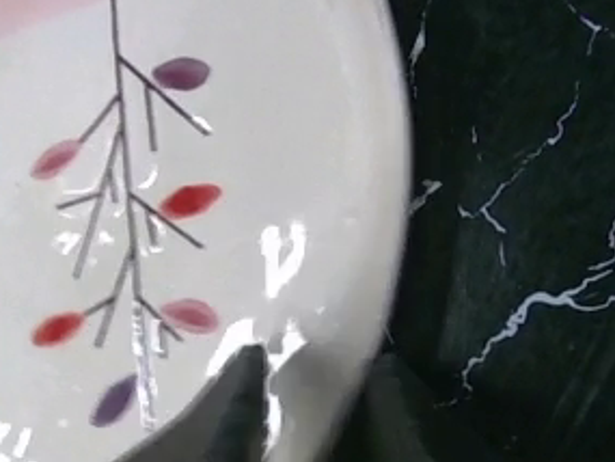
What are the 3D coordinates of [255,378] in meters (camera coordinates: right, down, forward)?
(-0.008, 0.024, 0.134)

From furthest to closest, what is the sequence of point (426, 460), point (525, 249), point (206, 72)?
point (206, 72) > point (525, 249) > point (426, 460)

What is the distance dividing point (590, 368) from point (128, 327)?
0.088m

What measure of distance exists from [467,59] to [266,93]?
1.53 inches

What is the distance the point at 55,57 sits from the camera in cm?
18.5

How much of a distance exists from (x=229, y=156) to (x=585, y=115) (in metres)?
0.067

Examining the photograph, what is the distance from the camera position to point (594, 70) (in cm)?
15.1

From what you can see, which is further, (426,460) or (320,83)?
(320,83)

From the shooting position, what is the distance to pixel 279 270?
0.160m

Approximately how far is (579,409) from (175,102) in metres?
0.097

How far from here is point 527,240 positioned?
15.1 cm

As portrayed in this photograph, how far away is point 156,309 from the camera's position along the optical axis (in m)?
0.168

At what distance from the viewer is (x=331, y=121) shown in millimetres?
160

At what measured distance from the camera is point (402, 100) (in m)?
0.159

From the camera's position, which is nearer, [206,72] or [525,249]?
[525,249]

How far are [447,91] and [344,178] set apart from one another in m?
0.026

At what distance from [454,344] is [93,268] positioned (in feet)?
0.244

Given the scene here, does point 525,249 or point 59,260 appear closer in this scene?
point 525,249

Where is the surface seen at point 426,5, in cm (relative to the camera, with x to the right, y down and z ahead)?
(2.3, -4.4, 16.5)

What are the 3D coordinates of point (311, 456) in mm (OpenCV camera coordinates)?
(1, 41, 154)

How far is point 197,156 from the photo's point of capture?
6.67 inches

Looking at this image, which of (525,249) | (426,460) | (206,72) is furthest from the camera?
(206,72)

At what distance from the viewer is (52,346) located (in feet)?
0.571
